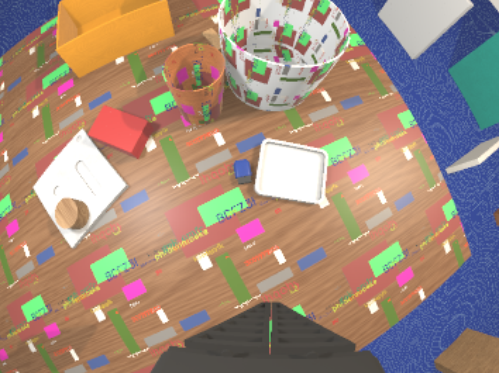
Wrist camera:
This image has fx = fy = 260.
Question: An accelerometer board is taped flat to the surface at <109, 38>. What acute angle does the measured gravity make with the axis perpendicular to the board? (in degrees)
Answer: 90

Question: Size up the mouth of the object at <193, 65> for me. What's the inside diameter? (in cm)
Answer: 8

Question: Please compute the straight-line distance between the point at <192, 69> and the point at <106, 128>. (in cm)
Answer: 17

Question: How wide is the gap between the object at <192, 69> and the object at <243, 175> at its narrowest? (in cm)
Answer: 8

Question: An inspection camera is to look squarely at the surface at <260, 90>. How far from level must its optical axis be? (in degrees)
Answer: 6

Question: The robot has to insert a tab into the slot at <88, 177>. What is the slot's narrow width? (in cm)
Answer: 2

